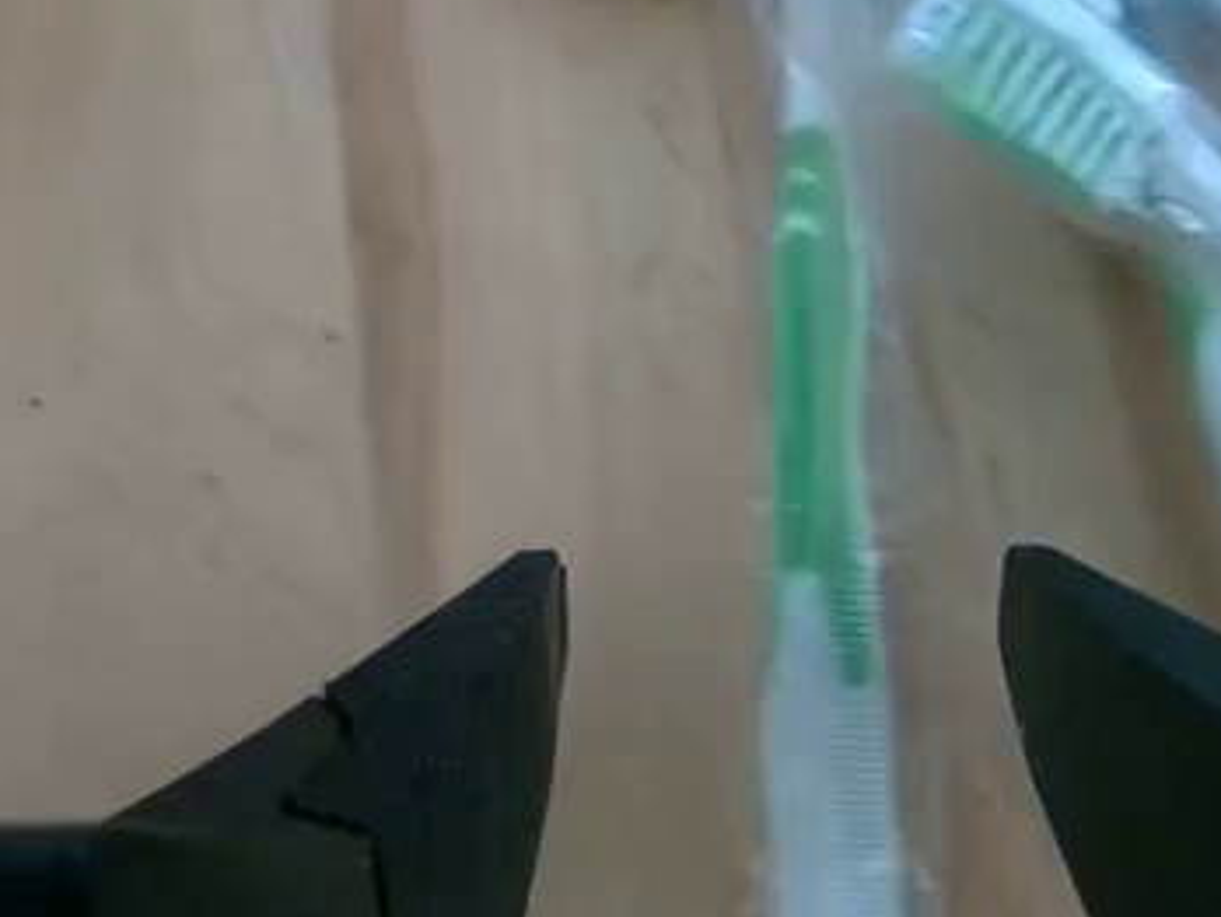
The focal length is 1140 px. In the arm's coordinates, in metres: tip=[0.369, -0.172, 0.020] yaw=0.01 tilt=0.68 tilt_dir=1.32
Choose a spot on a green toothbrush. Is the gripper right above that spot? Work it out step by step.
Green toothbrush: pixel (809, 449)
Spot straight below the gripper: (719, 613)
Offset right in the image ≈ 0.009 m
Offset up in the image ≈ 0.017 m
Image right, in the arm's axes = (cos(yaw), sin(yaw)) = (cos(0.01), sin(0.01)) = (1.000, 0.010)
Image up, in the arm's axes = (-sin(yaw), cos(yaw)) = (-0.010, 1.000)
Move = offset right * image right + offset up * image up = 0.009 * (1.000, 0.010) + 0.017 * (-0.010, 1.000) = (0.009, 0.017) m
New position = tip + move = (0.369, -0.172) + (0.009, 0.017) = (0.378, -0.155) m
Distance to move = sqrt(0.009^2 + 0.017^2) = 0.019 m
Lined up (within 0.02 m)? 0.019 < 0.02, so yes
